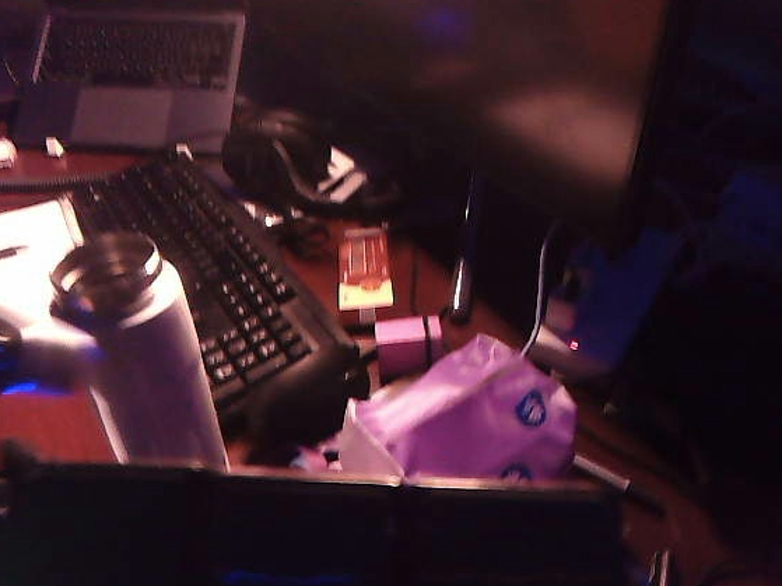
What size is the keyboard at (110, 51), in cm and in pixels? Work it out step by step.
Actual size: about 27.7 cm
Edges: (43, 49), (230, 56)
Size in pixels = sqrt((230 - 43)^2 + (56 - 49)^2) = 187 px
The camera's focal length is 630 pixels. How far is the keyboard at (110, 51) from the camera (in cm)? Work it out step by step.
Distance = focal length * actual size / size in pixels = 630 * 27.7 / 187 = 93.3 cm
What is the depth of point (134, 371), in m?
0.341
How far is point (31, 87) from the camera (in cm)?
90.9
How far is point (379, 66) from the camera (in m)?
0.654
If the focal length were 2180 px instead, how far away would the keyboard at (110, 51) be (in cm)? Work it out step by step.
Distance = focal length * actual size / size in pixels = 2180 * 27.7 / 187 = 322.9 cm
